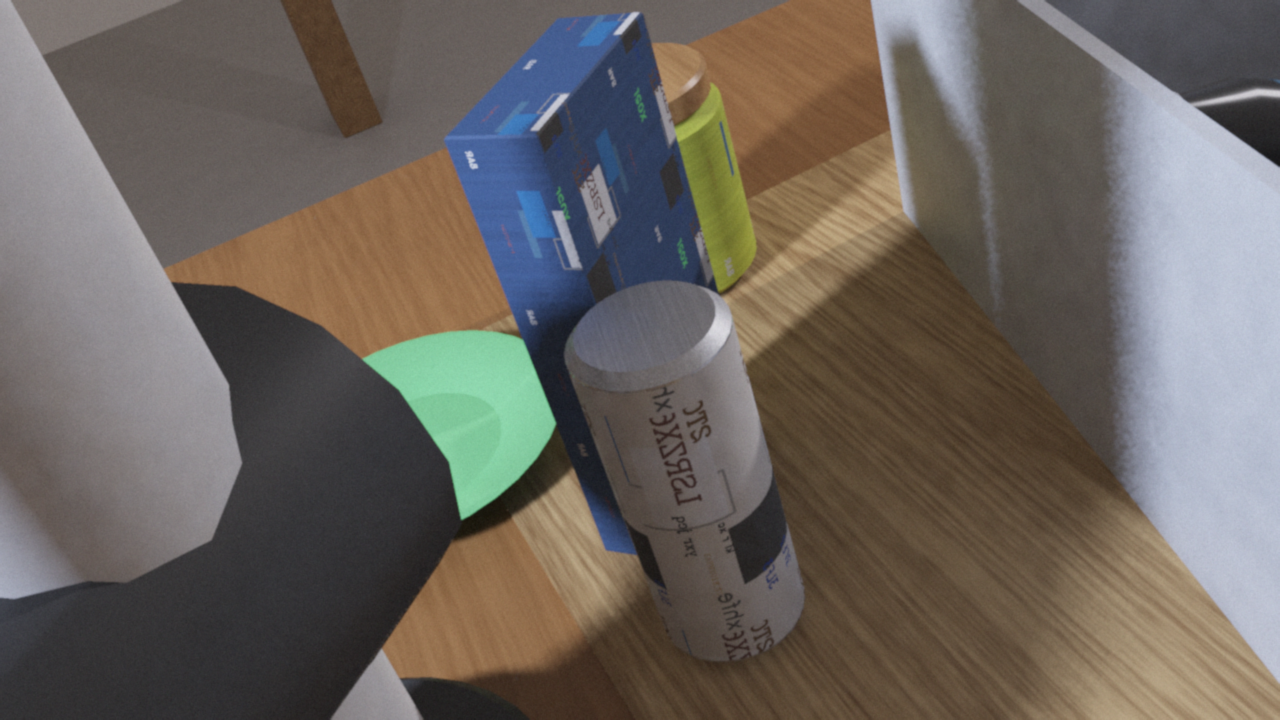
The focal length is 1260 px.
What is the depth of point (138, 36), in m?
4.267
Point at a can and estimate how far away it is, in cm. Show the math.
Position in the image: (689, 466)
Edges: (616, 497), (766, 447)
Size in the image = sqrt((766 - 616)^2 + (497 - 447)^2) = 158 px
Physical size: about 5.1 cm
Depth = focal length * physical size / size in the image = 1260 * 5.1 / 158 = 40.7 cm
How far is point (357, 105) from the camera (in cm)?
311.3
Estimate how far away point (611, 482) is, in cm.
40.9
